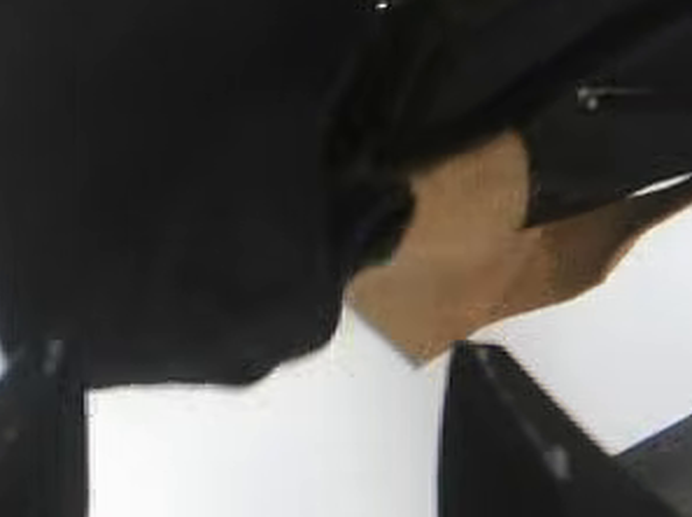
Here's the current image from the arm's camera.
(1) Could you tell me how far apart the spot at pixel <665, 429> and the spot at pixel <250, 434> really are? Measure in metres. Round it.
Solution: approx. 0.15 m
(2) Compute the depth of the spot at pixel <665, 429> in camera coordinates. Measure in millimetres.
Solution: approx. 433 mm
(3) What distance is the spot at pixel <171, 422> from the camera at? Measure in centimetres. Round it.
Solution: approx. 38 cm
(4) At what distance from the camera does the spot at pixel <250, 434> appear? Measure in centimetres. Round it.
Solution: approx. 38 cm
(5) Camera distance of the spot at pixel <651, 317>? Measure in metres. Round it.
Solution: approx. 0.43 m
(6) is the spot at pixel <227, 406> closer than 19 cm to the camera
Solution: no
